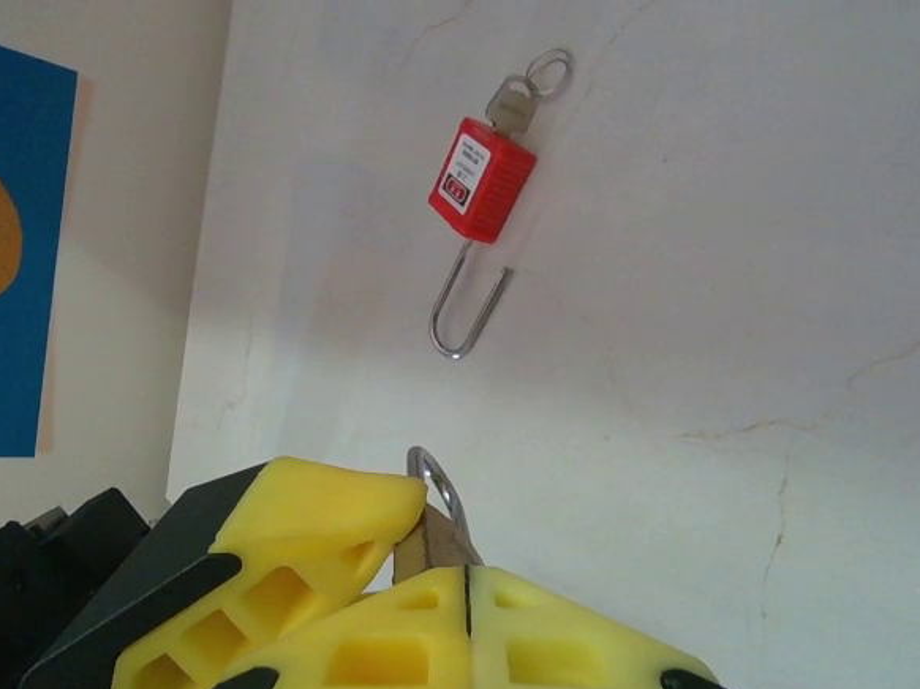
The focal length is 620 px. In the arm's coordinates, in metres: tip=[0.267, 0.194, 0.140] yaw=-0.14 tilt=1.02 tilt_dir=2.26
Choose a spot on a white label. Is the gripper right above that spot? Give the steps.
White label: at (470, 158)
Spot straight below the gripper: (819, 543)
Offset right in the picture ≈ -0.129 m
Offset up in the picture ≈ 0.162 m
Picture right, in the arm's axes = (cos(yaw), sin(yaw)) = (cos(-0.14), sin(-0.14)) = (0.990, -0.140)
Picture up, in the arm's axes = (-sin(yaw), cos(yaw)) = (0.140, 0.990)
Move = offset right × picture right + offset up × picture up = -0.129 × (0.990, -0.140) + 0.162 × (0.140, 0.990) = (-0.105, 0.178) m
New position = tip + move = (0.267, 0.194) + (-0.105, 0.178) = (0.162, 0.372) m
Length of the move = √((-0.105)² + 0.178²) = 0.207 m
Lined up (within 0.02 m)? 0.207 ≥ 0.02, so no
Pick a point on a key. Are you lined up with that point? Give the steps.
Key: at (512, 106)
Spot straight below the gripper: (819, 543)
Offset right in the picture ≈ -0.108 m
Offset up in the picture ≈ 0.182 m
Picture right, in the arm's axes = (cos(yaw), sin(yaw)) = (cos(-0.14), sin(-0.14)) = (0.990, -0.140)
Picture up, in the arm's axes = (-sin(yaw), cos(yaw)) = (0.140, 0.990)
Move = offset right × picture right + offset up × picture up = -0.108 × (0.990, -0.140) + 0.182 × (0.140, 0.990) = (-0.081, 0.195) m
New position = tip + move = (0.267, 0.194) + (-0.081, 0.195) = (0.186, 0.389) m
Length of the move = √((-0.081)² + 0.195²) = 0.211 m
Lined up (within 0.02 m)? 0.211 ≥ 0.02, so no
